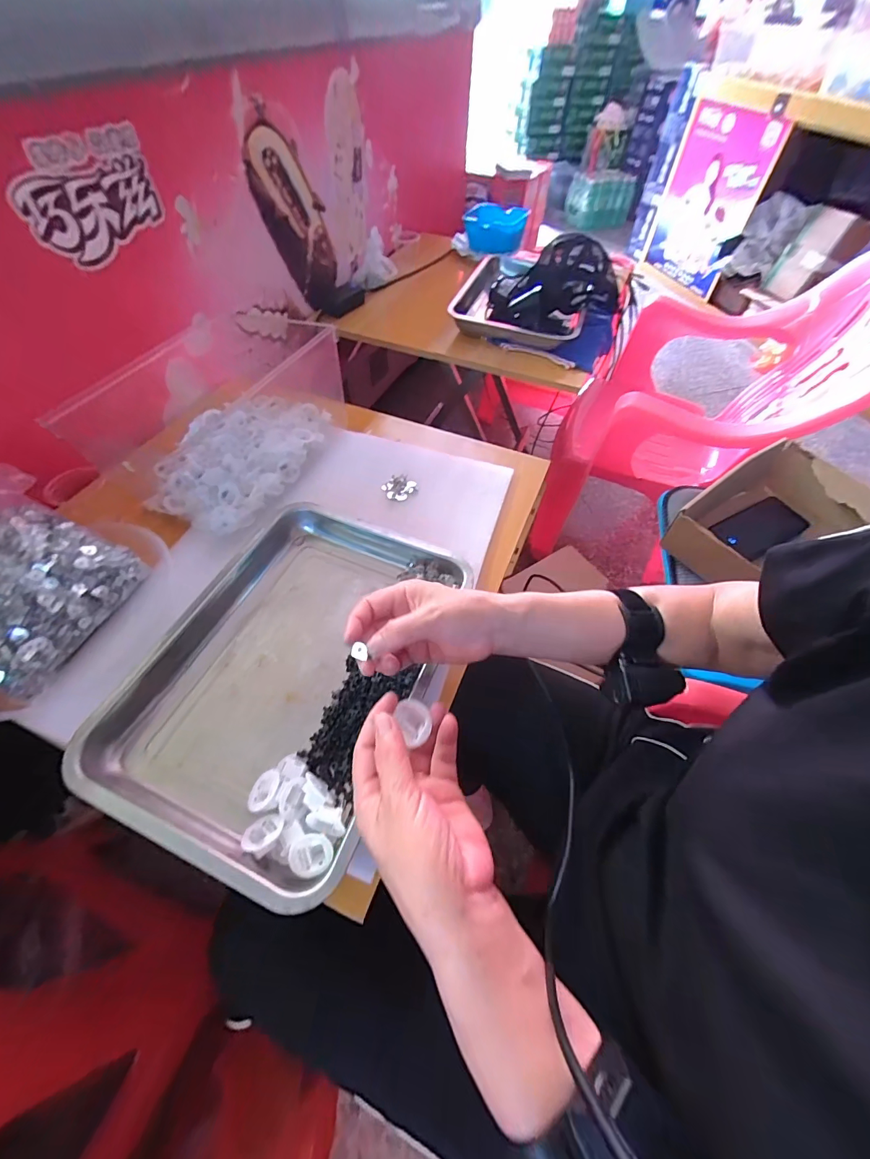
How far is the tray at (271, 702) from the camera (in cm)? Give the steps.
Edge pixels: (361, 524), (188, 865)
Physical size ≈ 40.8 cm
Size in the image = √((361 − 188)² + (865 − 524)²) = 382 px
Focal length ≈ 410 px
Depth = focal length × physical size ÷ size in the image = 410 × 40.8 ÷ 382 = 43.8 cm
